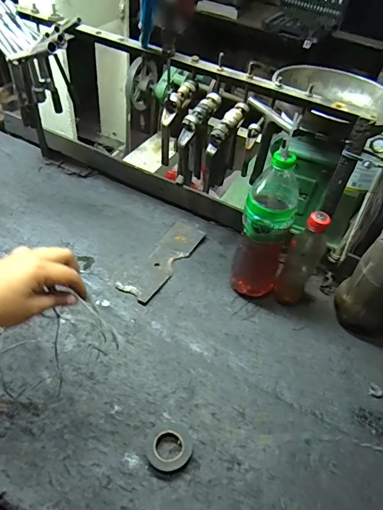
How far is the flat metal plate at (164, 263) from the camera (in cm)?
73.1
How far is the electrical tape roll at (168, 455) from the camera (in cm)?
50.8
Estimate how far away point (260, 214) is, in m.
0.58
